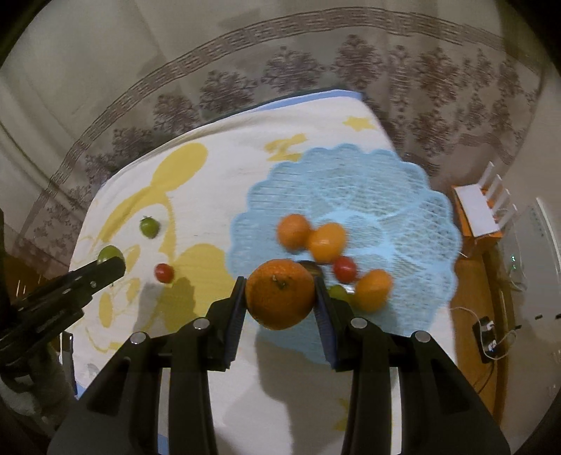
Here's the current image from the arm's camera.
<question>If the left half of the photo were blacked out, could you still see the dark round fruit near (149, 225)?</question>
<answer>no</answer>
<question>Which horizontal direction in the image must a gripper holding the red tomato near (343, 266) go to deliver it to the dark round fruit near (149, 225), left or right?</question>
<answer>left</answer>
